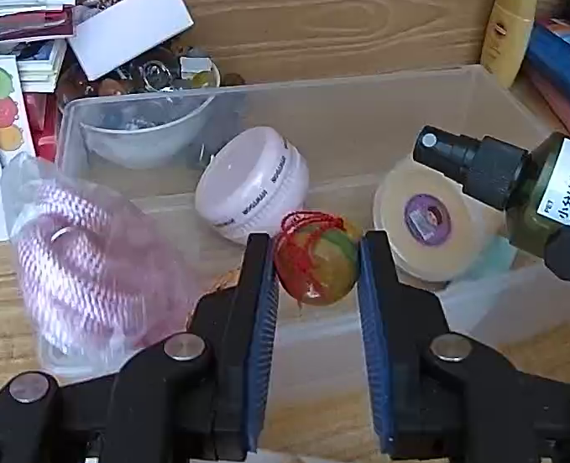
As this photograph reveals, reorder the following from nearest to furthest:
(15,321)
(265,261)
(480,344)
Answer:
(480,344), (265,261), (15,321)

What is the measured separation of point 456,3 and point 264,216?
29.2 cm

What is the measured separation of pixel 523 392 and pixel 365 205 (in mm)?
254

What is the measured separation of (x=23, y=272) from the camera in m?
0.150

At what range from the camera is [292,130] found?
304 mm

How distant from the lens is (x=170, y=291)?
195 mm

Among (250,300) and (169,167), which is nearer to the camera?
(250,300)

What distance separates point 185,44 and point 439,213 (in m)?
0.228

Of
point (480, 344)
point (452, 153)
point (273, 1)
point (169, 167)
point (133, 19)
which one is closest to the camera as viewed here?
point (480, 344)

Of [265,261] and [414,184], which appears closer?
[265,261]

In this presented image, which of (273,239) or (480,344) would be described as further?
(273,239)

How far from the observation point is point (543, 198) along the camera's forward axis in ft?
0.455

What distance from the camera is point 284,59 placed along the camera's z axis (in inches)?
15.56

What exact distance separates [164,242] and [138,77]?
114 millimetres

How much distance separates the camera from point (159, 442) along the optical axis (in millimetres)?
66

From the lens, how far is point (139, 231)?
0.207 meters

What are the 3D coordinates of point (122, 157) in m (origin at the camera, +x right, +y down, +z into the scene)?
(-0.098, -0.042, 0.297)

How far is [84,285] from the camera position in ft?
0.499

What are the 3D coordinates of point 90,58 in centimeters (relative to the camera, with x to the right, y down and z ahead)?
(-11.5, -9.6, 27.3)

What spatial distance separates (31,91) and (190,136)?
0.317 feet

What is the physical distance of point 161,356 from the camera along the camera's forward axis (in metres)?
0.084

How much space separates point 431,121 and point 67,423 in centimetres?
30.1

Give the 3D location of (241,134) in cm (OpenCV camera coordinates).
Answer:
(-2.4, -5.3, 28.3)
